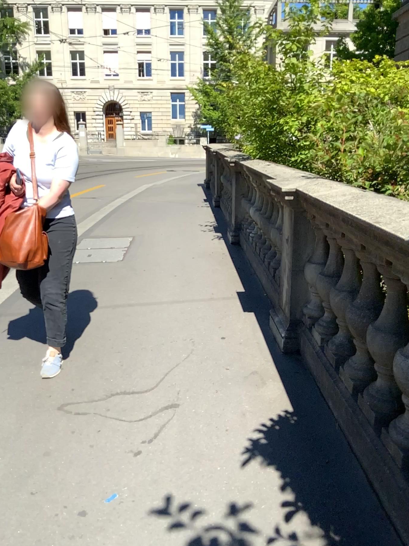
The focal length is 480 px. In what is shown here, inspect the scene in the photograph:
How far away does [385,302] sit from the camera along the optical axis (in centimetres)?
191

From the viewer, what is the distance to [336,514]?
1.76 m

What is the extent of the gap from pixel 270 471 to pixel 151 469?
19.8 inches

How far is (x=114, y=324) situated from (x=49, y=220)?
1080mm

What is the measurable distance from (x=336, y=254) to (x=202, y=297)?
172 cm

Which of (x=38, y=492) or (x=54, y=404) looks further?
(x=54, y=404)

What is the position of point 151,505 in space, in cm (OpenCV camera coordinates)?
(-20, 89, 183)

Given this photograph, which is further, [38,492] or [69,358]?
[69,358]

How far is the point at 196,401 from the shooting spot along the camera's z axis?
2.54 meters

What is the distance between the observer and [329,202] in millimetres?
2162

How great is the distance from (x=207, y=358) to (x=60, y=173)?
1.43 metres

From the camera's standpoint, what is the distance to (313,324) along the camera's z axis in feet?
9.45

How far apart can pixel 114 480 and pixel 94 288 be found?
2.68m

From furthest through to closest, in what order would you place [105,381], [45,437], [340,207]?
[105,381]
[45,437]
[340,207]

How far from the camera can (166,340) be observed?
3290mm

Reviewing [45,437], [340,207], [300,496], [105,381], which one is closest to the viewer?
[300,496]

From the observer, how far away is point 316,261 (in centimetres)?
288

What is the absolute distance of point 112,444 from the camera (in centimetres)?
220

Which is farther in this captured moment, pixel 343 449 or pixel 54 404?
pixel 54 404

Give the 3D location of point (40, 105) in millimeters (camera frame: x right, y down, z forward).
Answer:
(-929, -948, 2719)

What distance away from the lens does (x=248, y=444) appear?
2169 millimetres

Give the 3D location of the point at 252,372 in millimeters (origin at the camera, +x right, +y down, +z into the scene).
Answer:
(285, 585, 2831)

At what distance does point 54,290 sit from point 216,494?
1.55 metres
